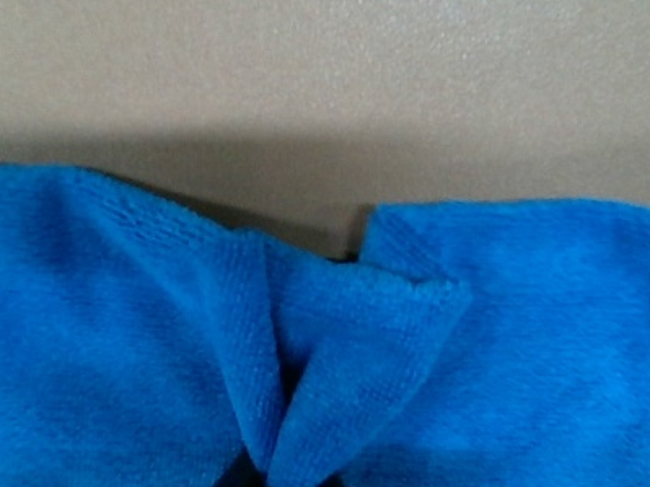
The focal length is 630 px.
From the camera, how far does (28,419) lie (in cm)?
13.3

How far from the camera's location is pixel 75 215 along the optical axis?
0.13 meters

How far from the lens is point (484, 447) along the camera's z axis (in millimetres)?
135

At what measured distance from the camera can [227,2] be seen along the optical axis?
0.13 metres

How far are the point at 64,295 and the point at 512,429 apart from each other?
0.10 meters

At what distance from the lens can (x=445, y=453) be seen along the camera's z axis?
0.14 metres

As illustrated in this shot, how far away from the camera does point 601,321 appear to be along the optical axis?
0.13 m

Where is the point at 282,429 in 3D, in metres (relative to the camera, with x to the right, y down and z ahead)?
(-0.008, 0.037, 0.125)

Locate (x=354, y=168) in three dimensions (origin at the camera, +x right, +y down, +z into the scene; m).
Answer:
(0.006, -0.016, 0.138)

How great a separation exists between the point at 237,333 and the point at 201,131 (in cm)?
4.5

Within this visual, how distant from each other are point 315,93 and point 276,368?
58 millimetres

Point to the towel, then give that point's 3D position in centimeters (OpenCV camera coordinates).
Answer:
[289, 424], at (-0.7, 3.6, 12.4)

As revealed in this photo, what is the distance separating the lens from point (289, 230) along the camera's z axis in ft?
0.47

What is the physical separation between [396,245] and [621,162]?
54 millimetres

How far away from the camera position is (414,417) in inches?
5.27
